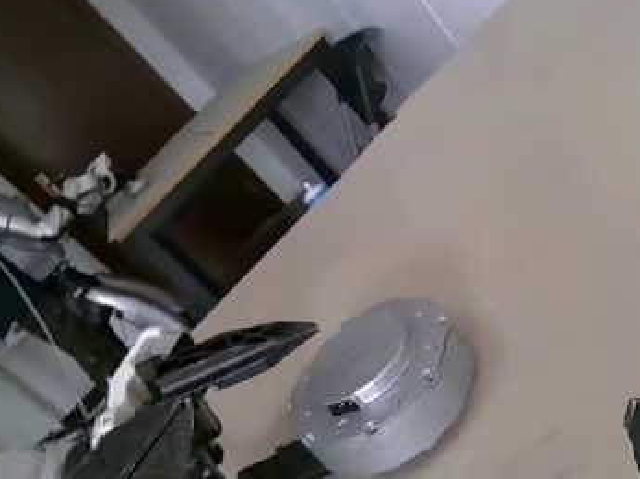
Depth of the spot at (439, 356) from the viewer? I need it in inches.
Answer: 12.6 inches from the camera.
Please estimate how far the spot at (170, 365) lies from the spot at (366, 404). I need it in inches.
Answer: That's roughly 4.0 inches.
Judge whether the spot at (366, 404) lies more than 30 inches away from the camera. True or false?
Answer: False.
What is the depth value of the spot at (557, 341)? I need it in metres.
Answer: I'd say 0.315 metres.
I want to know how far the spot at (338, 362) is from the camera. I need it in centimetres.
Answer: Roughly 35.5 centimetres from the viewpoint.
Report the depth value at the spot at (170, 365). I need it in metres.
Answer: It's about 0.359 metres away.
